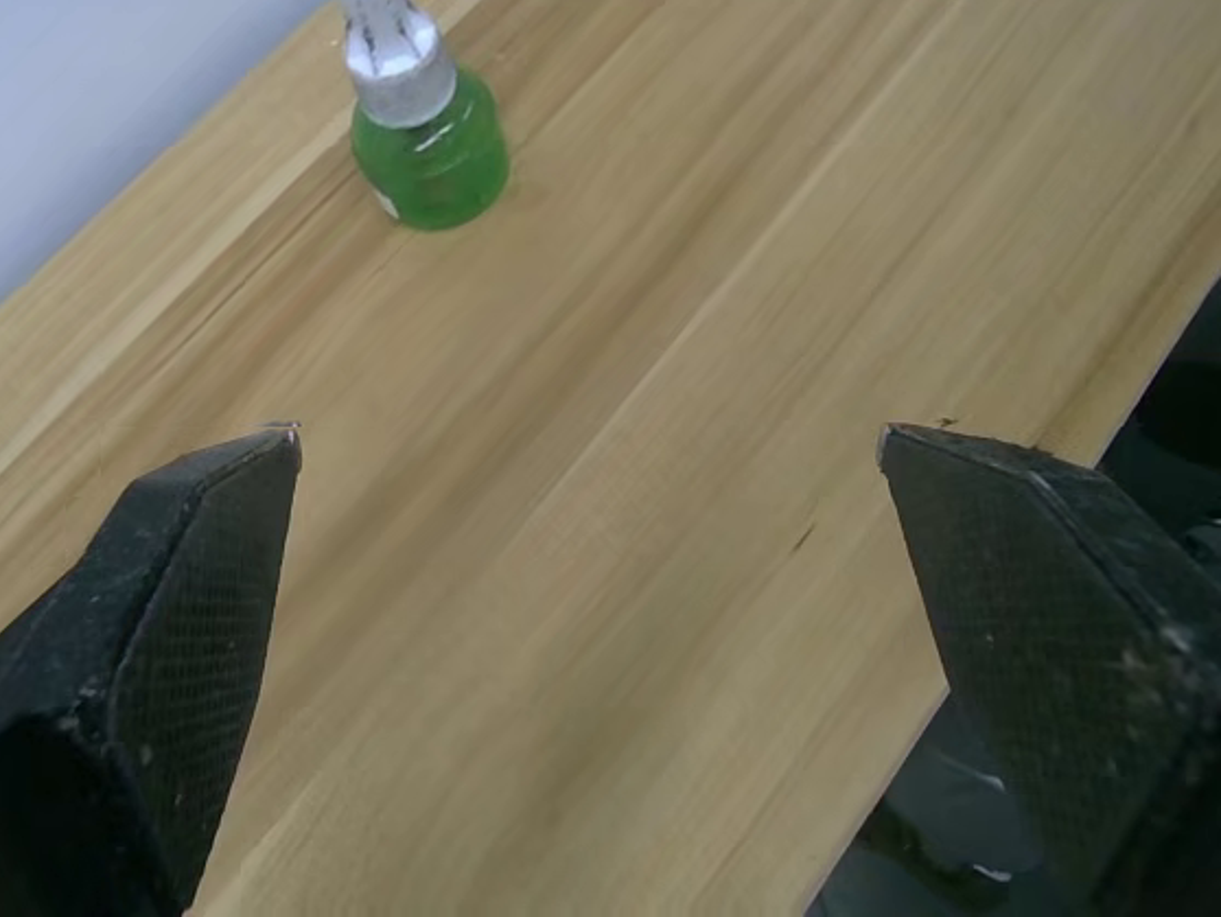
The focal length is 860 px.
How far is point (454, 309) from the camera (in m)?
0.255
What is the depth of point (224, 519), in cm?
7.9
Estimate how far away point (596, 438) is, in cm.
23.0
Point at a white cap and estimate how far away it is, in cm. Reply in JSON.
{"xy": [401, 68], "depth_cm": 21.7}
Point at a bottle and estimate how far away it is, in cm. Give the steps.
Location: (425, 128)
Endpoints: (357, 104), (474, 75)
Size in pixels = sqrt((474 - 357)**2 + (104 - 75)**2) = 121 px
Physical size ~ 3.4 cm
Distance from the camera = focal length * physical size / size in pixels = 860 * 3.4 / 121 = 24.2 cm
